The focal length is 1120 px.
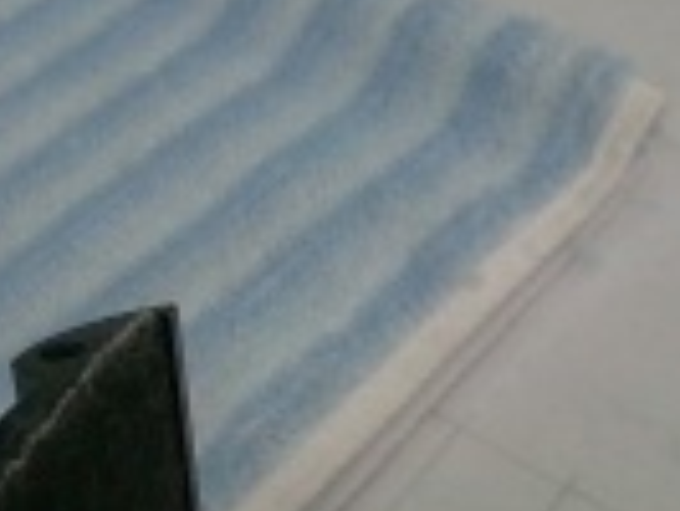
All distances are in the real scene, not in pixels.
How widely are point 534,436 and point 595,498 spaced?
0.56 inches

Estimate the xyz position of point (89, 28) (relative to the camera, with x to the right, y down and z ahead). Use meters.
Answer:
(-0.053, -0.049, 0.255)

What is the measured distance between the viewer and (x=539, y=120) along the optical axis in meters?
0.219

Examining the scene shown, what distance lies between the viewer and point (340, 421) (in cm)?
17.4

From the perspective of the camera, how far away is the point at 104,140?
228mm

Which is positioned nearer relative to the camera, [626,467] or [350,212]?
[626,467]

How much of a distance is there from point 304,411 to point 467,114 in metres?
0.076

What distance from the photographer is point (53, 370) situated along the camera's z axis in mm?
92

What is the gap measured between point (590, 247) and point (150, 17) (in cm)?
11.6

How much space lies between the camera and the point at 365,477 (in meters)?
0.167

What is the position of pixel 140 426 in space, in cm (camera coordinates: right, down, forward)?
(-1.6, 1.5, 9.7)

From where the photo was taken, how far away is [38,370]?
0.304ft

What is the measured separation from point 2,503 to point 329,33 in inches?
7.20

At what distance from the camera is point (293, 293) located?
0.637 feet

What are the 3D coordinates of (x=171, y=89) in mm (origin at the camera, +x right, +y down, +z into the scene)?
(-33, -34, 237)

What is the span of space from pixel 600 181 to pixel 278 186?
6.0 centimetres

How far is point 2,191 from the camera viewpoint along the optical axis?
22.0 centimetres

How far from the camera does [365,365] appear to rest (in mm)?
182

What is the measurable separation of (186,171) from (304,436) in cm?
6.7
